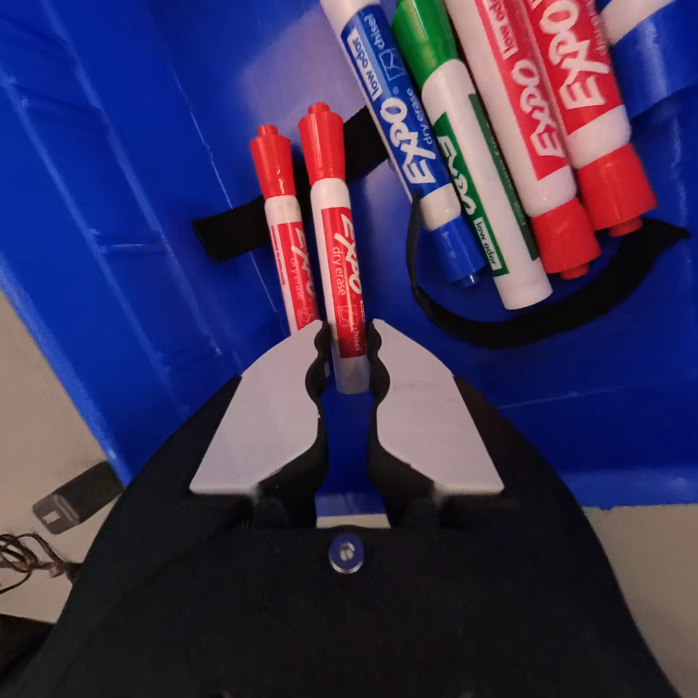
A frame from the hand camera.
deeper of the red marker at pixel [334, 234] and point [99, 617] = The red marker at pixel [334, 234]
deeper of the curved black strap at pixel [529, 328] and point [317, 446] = The curved black strap at pixel [529, 328]
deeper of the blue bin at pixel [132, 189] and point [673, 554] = Point [673, 554]
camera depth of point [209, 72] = 5.6 inches
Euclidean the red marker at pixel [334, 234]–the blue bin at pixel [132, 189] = 3.2 inches
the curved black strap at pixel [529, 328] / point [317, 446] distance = 4.3 inches
